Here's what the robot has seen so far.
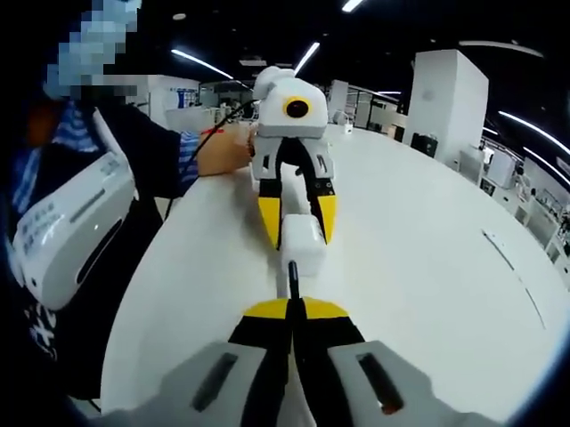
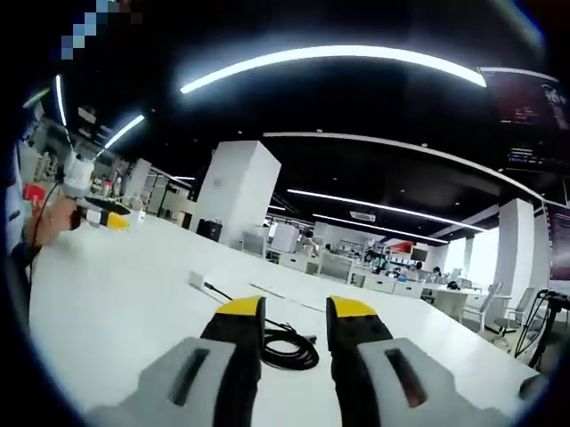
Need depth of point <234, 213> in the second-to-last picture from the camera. About 0.229 meters.
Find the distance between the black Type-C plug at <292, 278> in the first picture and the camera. About 0.136 meters.
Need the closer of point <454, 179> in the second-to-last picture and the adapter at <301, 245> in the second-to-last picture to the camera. The adapter at <301, 245> in the second-to-last picture.
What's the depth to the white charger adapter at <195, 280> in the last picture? About 0.364 meters.
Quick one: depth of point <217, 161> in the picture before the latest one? About 0.313 meters.
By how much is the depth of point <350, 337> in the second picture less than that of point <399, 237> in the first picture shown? 0.156 meters.
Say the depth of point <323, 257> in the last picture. About 2.393 meters.
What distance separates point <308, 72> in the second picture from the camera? About 1.830 meters.
